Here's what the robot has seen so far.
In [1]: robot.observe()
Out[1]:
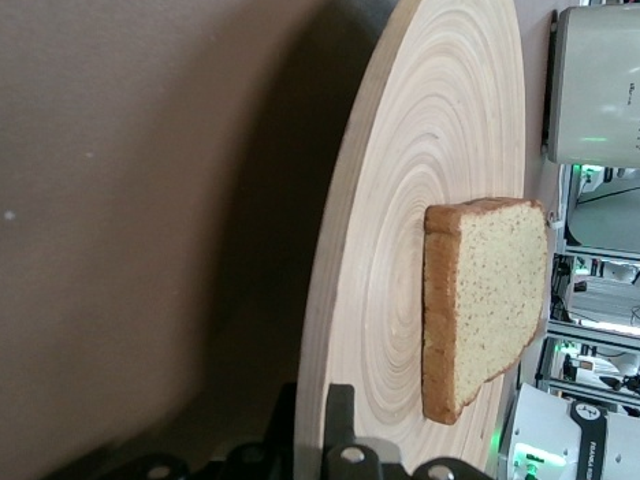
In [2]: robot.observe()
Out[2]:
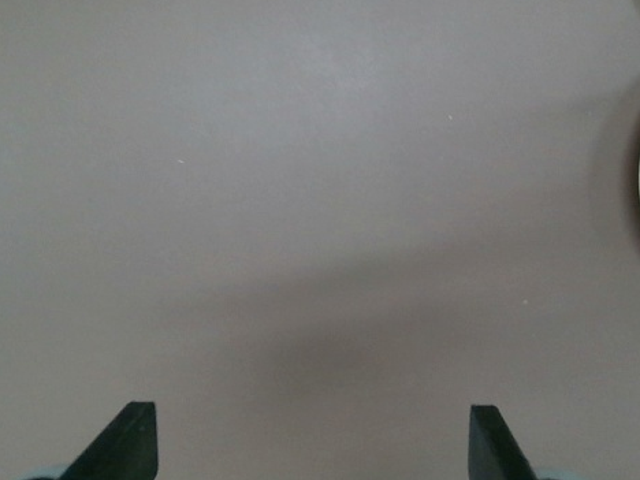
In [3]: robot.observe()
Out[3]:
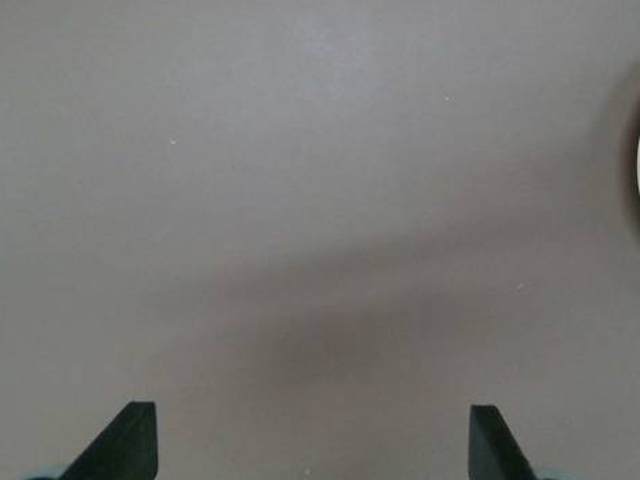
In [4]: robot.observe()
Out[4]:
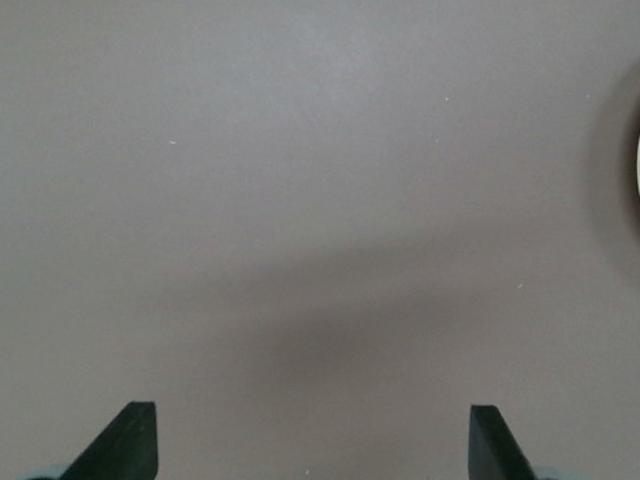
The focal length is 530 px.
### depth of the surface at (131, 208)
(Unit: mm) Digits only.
553

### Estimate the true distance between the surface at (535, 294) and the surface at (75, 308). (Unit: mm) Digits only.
489

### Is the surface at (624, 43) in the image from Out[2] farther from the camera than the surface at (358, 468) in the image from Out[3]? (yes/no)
No.

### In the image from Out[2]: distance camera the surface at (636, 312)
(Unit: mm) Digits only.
561

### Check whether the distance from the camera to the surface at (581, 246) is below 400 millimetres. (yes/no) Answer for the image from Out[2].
No.

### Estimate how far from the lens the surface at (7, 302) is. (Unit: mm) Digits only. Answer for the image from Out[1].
98

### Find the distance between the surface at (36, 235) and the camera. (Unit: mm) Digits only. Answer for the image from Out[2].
565

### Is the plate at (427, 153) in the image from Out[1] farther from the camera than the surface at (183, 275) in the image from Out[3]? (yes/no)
No.

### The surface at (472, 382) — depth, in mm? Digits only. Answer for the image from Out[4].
580

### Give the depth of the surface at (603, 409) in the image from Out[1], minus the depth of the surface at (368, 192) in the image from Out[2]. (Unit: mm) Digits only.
318

